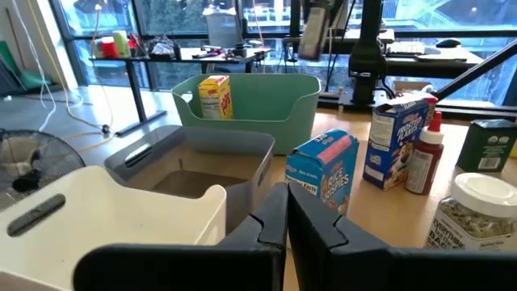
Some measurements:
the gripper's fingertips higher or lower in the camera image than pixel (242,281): higher
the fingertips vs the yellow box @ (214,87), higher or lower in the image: lower
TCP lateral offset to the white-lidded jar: right 16.2cm
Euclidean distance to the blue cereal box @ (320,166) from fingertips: 12.3cm
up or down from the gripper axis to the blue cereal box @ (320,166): down
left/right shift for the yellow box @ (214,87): left 9.9cm
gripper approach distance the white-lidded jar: 8.0cm
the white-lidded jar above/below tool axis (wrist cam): down 6.4cm
